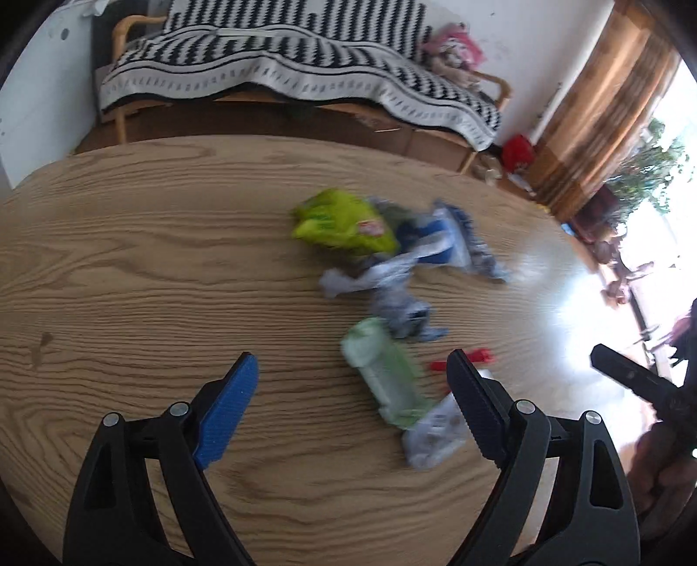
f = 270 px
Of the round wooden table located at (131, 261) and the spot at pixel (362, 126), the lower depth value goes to the round wooden table located at (131, 261).
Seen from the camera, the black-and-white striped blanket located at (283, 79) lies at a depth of 26 inches.
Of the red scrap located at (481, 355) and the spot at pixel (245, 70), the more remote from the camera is the spot at pixel (245, 70).
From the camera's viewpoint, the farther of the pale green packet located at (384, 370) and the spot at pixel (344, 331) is the spot at pixel (344, 331).
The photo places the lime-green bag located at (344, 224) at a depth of 8 inches.
